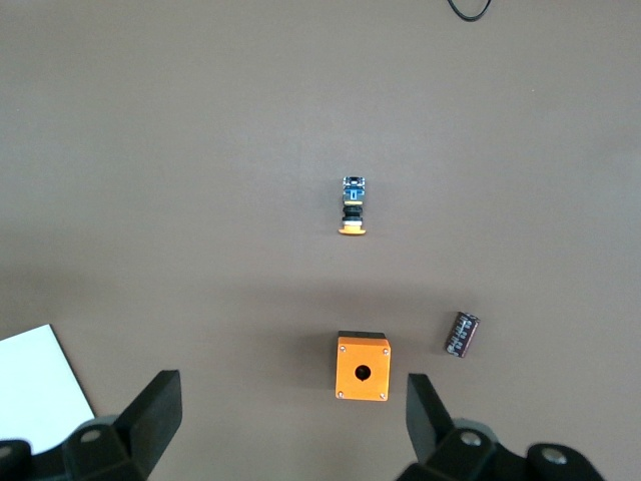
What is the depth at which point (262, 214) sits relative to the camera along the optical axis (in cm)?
58.2

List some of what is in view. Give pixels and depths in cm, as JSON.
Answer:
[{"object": "button", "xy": [354, 205], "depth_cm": 54.3}, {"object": "orange cube", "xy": [364, 368], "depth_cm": 53.9}, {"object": "small black ribbed block", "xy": [461, 335], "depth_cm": 55.9}]

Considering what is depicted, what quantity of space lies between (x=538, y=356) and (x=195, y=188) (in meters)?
0.576

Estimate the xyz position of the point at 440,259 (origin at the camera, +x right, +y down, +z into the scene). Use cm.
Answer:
(17.4, 2.5, 57.6)

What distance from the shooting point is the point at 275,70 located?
0.564 metres

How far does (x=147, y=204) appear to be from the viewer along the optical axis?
58.8 cm

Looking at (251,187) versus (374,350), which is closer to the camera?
(374,350)

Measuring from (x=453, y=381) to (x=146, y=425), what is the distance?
55.6 centimetres

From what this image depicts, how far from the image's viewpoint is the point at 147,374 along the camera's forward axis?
610 millimetres

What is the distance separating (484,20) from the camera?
1.794 feet

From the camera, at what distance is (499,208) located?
0.567 m

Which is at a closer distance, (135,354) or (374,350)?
(374,350)

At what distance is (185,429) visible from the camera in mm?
615

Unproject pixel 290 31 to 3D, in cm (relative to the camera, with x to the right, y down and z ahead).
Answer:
(-4.6, -30.5, 55.8)

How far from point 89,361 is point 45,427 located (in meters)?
0.107

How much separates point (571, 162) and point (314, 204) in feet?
1.240

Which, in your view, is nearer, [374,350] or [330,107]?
[374,350]

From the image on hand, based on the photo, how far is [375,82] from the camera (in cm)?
56.0
